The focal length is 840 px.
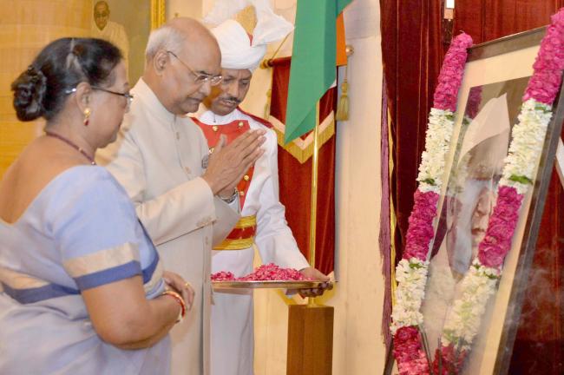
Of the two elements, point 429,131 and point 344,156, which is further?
point 344,156

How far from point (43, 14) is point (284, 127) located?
6.75 feet

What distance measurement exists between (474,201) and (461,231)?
0.48 ft

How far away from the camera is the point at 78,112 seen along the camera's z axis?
211 cm

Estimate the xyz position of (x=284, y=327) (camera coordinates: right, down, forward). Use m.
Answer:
(0.02, 1.02, 6.10)

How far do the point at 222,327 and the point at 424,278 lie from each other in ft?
3.11

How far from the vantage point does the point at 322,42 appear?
4973 millimetres

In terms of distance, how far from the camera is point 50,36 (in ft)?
20.7

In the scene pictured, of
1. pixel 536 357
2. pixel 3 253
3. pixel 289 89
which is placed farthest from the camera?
pixel 289 89

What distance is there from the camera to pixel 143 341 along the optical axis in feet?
6.99

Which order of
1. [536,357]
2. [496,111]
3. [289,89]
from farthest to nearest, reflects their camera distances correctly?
[289,89]
[536,357]
[496,111]

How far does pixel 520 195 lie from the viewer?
322 cm

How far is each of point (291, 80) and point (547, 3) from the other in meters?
1.56

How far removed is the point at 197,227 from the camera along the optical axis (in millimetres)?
2889

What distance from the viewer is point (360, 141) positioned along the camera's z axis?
17.8 feet

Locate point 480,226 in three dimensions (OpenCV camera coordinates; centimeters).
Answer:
(83, 16, 353)

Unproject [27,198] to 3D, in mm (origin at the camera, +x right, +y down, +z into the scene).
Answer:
(-610, 26, 2018)

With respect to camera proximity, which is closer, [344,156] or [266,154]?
[266,154]

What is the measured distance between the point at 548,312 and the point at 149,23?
425 cm

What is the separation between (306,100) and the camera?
5.05m

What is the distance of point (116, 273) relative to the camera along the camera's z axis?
1955 mm

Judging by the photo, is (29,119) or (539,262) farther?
(539,262)

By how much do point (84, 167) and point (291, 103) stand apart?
319cm
